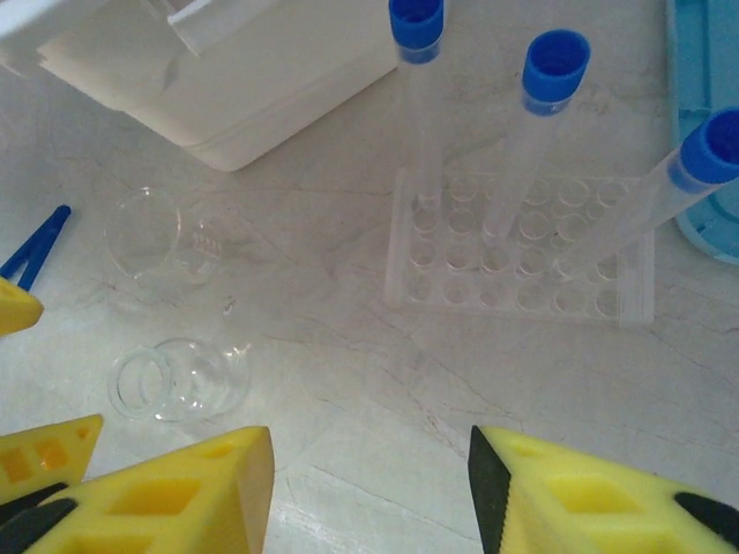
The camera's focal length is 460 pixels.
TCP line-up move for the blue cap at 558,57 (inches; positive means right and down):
(1.9, -2.9)
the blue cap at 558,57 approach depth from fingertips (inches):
2.4
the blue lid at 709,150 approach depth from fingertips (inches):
1.6
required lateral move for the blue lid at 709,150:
right
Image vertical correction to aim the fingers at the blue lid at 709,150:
up
